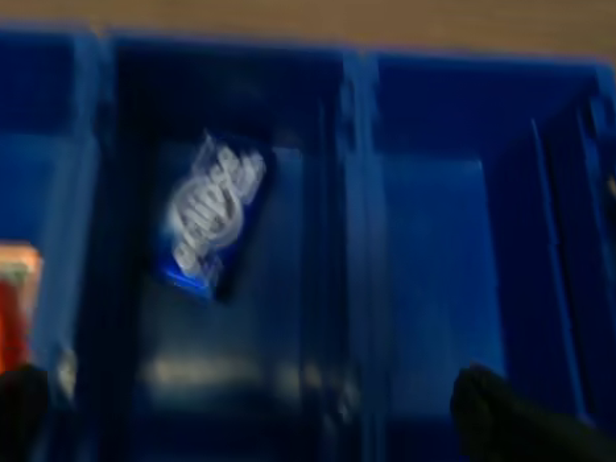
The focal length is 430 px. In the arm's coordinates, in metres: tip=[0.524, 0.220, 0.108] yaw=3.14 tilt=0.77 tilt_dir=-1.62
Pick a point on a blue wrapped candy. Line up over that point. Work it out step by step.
Blue wrapped candy: at (213, 215)
Spot straight below the gripper: (247, 359)
Error right in the picture ≈ -0.019 m
Error up in the picture ≈ 0.065 m
Picture right, in the arm's axes = (cos(yaw), sin(yaw)) = (cos(3.14), sin(3.14)) = (-1.000, 0.002)
Picture up, in the arm's axes = (-sin(yaw), cos(yaw)) = (-0.002, -1.000)
Move = error right * picture right + error up * picture up = -0.019 * (-1.000, 0.002) + 0.065 * (-0.002, -1.000) = (0.019, -0.065) m
New position = tip + move = (0.524, 0.220) + (0.019, -0.065) = (0.543, 0.155) m
Distance to move = sqrt(0.019^2 + (-0.065)^2) = 0.068 m
Lined up before moving (within 0.02 m)? 0.068 >= 0.02, so no
